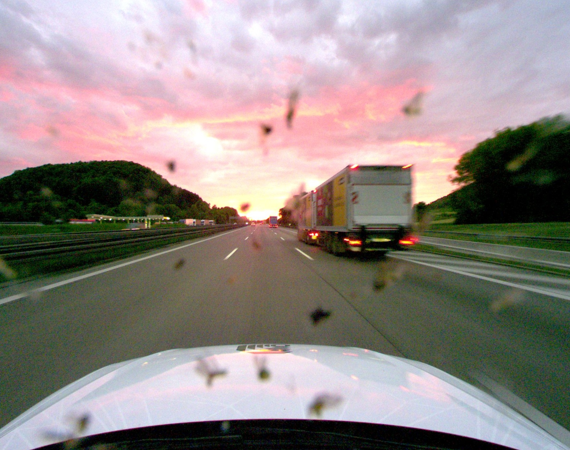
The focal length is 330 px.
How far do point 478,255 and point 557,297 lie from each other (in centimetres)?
1048

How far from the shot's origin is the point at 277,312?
5.80m

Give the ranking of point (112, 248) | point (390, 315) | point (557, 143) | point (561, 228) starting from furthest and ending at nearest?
point (557, 143), point (561, 228), point (112, 248), point (390, 315)

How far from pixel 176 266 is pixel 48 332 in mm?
7520

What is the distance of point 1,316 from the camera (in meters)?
5.40

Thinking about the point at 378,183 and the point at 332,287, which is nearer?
the point at 332,287

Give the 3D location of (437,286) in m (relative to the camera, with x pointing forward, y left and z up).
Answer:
(8.75, -3.82, -1.54)

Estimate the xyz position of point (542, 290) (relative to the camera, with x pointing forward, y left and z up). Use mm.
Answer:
(7912, -5722, -1454)

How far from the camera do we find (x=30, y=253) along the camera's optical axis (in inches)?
349

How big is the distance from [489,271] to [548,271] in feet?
5.20

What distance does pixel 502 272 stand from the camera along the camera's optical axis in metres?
10.7

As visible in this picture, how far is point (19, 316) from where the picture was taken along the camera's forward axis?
540cm

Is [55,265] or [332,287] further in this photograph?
[55,265]

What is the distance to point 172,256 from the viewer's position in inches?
636

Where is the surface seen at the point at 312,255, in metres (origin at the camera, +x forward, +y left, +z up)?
(16.33, -1.26, -1.50)

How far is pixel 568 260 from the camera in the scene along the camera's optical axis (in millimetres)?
14893

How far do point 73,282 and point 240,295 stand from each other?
16.6ft

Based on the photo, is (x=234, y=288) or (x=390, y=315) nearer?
(x=390, y=315)

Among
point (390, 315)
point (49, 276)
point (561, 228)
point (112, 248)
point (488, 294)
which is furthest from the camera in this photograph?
point (561, 228)

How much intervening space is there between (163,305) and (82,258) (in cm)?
948

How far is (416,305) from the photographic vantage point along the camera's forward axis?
6318mm

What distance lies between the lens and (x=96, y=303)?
20.7 feet

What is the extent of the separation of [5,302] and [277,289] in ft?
18.9
